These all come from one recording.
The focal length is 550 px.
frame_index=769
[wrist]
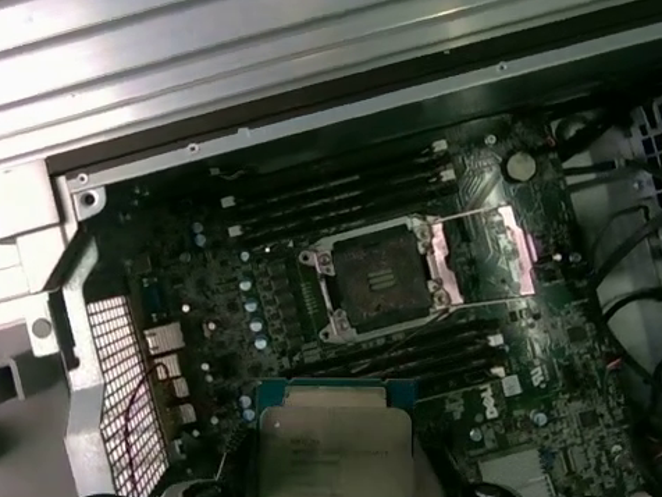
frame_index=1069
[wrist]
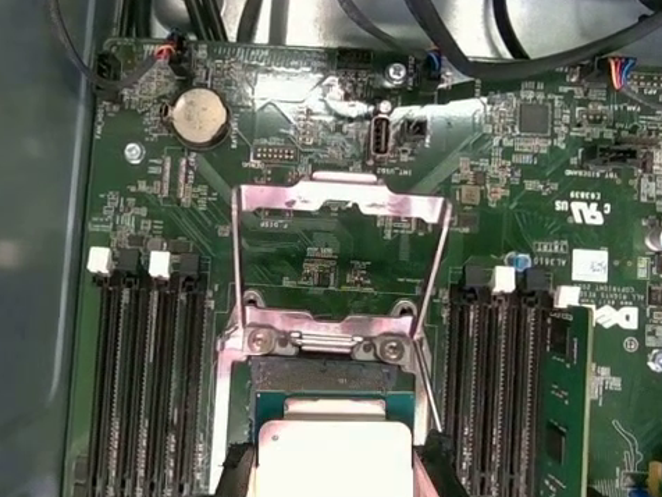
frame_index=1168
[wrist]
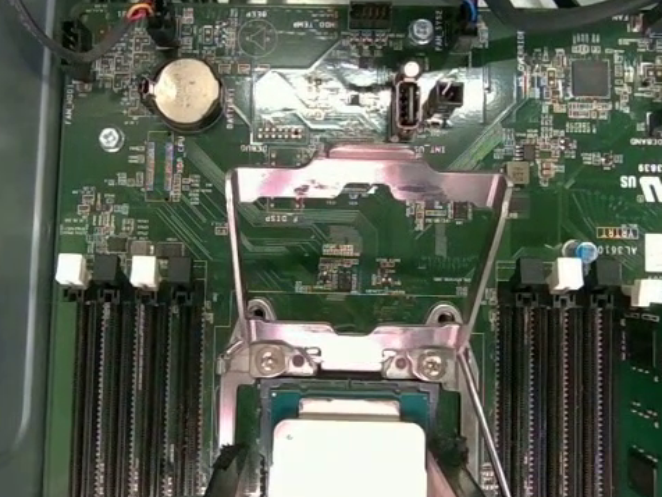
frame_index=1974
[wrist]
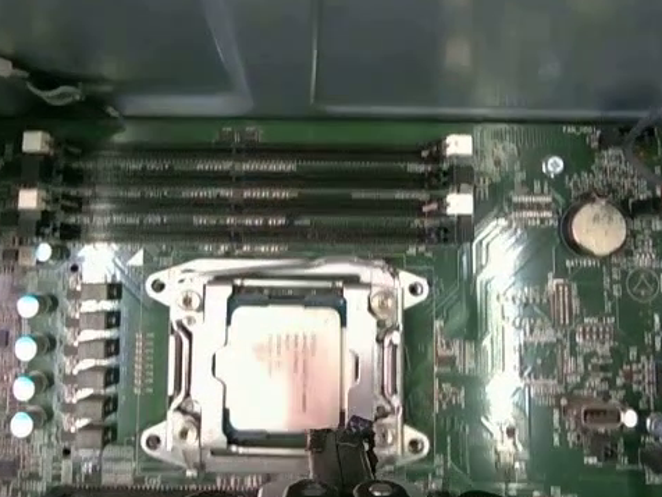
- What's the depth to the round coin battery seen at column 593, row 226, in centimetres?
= 20.6
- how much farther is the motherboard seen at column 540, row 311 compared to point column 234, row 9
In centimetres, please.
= 7.9
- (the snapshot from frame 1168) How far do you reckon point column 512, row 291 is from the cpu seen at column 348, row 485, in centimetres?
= 7.0
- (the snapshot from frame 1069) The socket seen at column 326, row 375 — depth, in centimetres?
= 16.6
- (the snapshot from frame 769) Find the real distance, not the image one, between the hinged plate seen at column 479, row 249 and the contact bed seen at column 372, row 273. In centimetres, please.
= 7.7
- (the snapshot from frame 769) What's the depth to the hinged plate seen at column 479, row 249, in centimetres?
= 39.1
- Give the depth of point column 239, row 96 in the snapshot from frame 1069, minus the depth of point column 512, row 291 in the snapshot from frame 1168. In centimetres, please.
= 4.4
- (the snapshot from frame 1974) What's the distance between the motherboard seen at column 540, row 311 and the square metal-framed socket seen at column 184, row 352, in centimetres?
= 13.2
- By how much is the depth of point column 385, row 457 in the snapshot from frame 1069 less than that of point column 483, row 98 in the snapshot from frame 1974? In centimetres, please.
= 4.3
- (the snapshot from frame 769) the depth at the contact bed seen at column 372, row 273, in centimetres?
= 38.6
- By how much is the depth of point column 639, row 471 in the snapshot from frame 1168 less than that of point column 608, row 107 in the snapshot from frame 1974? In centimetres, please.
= 5.2
